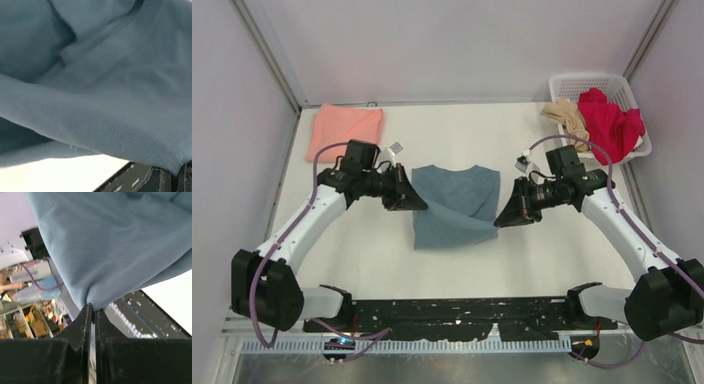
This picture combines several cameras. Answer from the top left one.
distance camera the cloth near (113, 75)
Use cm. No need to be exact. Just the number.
27
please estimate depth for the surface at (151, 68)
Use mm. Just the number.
265
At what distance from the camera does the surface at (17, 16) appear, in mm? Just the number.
267
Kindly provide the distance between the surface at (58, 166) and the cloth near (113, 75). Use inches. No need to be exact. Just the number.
5
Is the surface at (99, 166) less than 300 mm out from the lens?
No
